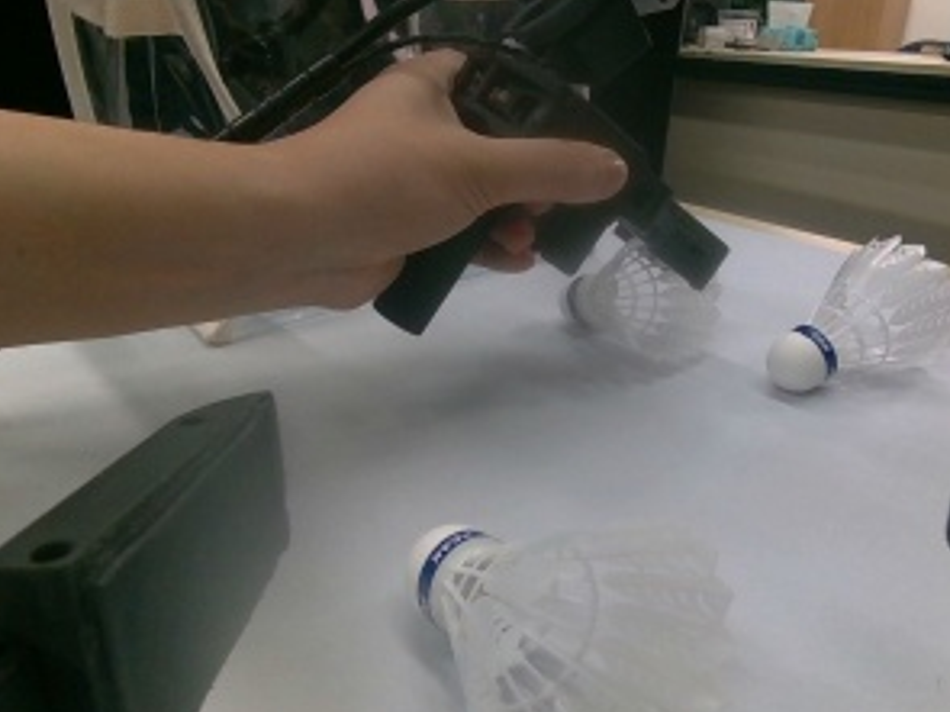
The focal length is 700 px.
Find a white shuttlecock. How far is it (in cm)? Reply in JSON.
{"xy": [887, 320], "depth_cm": 29.3}
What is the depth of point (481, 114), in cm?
24.6
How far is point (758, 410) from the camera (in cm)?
28.6
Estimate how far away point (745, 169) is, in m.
1.745
